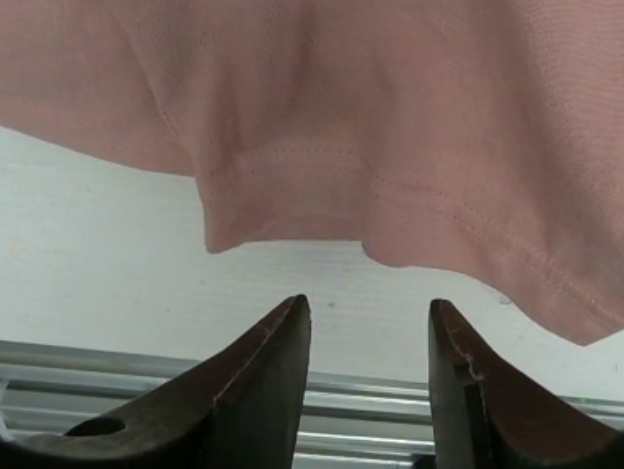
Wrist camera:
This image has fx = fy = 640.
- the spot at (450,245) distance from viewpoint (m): 0.200
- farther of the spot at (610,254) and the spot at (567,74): spot at (610,254)
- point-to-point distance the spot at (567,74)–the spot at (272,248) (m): 0.121
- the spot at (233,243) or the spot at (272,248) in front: spot at (233,243)
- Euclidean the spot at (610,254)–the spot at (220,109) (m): 0.112
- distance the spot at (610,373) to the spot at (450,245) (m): 0.114
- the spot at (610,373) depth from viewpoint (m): 0.256
